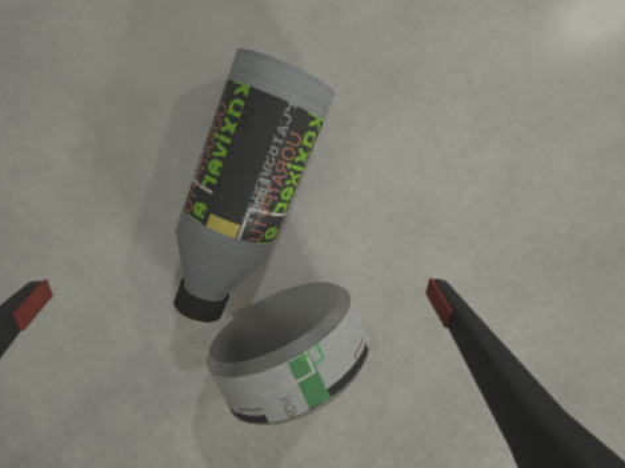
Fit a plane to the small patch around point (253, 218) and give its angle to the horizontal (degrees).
31°
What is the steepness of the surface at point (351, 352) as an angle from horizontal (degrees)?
54°
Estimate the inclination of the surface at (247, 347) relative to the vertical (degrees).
0°
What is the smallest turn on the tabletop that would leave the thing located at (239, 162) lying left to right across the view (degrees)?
67°
